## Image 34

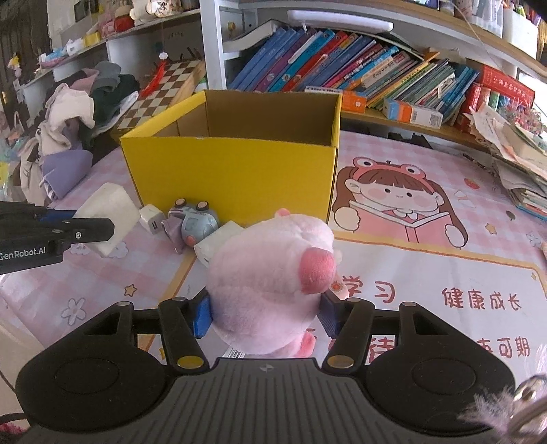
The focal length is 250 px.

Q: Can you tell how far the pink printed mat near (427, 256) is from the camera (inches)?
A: 10.2
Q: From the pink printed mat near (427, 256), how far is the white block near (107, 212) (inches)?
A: 13.1
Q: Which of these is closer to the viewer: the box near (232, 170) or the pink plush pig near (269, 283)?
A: pink plush pig
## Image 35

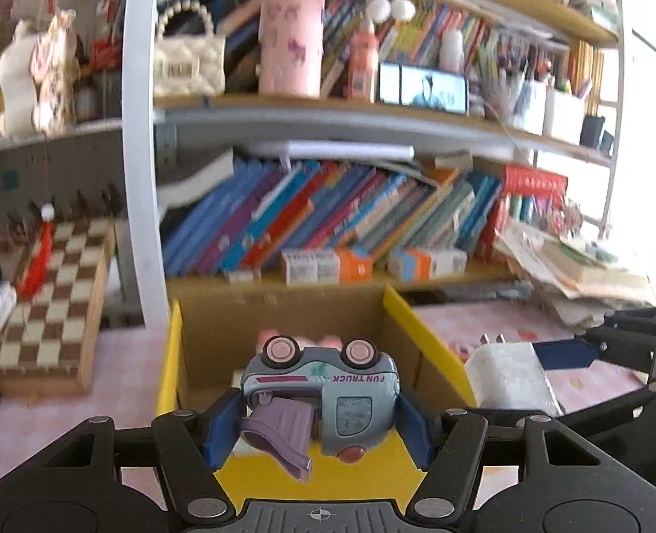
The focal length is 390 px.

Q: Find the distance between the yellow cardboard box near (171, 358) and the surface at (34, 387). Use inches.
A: 9.2
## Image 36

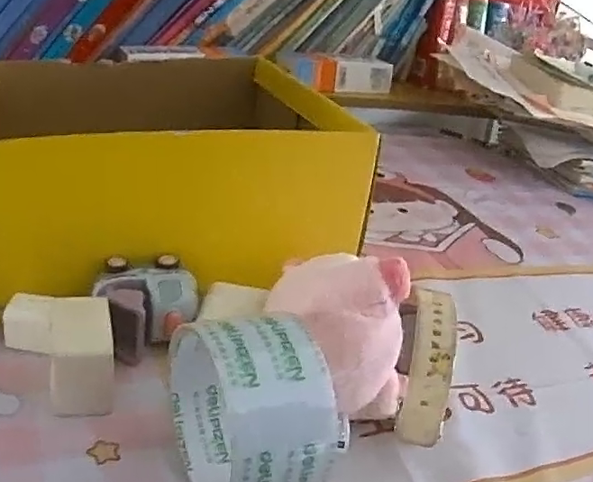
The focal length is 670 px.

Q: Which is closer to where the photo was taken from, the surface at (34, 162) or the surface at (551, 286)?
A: surface at (34, 162)
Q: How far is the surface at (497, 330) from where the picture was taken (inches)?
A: 18.2
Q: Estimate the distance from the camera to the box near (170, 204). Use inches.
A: 14.8
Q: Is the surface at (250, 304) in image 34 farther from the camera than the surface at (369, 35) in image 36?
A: No
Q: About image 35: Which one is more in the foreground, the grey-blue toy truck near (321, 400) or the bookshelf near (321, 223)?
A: grey-blue toy truck
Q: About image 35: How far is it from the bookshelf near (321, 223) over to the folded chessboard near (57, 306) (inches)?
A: 17.0
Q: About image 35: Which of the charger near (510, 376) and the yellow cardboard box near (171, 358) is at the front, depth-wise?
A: charger
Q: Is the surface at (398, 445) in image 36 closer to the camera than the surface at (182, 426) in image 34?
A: No
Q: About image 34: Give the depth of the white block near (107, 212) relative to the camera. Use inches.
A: 7.2
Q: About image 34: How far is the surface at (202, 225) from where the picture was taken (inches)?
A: 10.2
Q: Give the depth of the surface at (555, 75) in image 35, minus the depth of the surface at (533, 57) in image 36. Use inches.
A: -9.5
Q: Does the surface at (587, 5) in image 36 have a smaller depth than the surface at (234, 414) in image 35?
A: No
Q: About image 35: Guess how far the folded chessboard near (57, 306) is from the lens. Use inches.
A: 16.0
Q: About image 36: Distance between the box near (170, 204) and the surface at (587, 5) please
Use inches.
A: 35.9
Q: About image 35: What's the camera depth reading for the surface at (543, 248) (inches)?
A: 26.6
